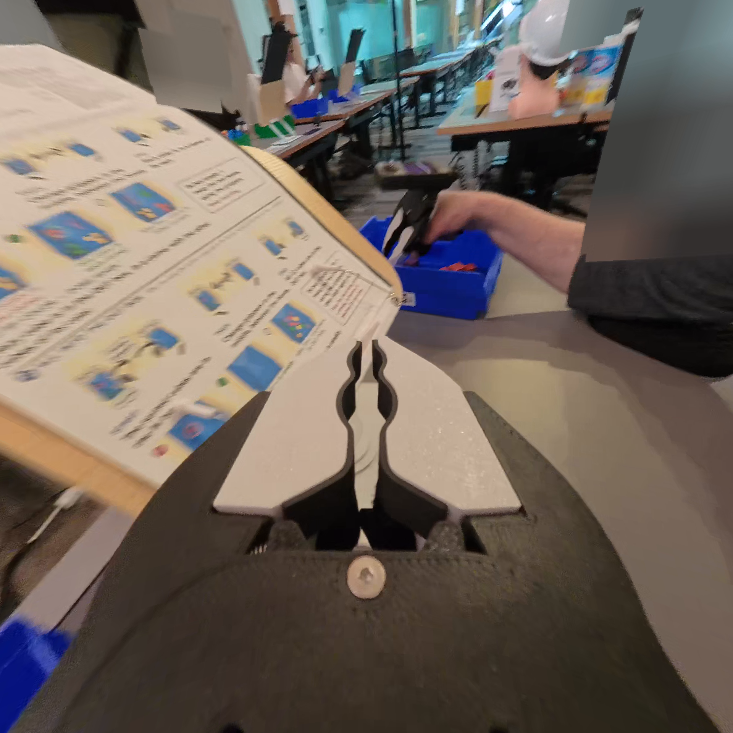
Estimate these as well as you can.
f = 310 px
distance to the point at (133, 451) minus distance to the point at (228, 499) - 4.5 in
farther from viewpoint the point at (376, 161) vs the point at (544, 46) - The point at (376, 161)
est. distance the point at (376, 161) to the point at (91, 485) - 181.2 in
the point at (269, 444) distance from viewpoint - 3.0 in
range to the point at (91, 485) - 6.5 in
line length the point at (228, 499) to the point at (590, 456) - 16.6 in
the point at (590, 456) depth value - 14.2 in
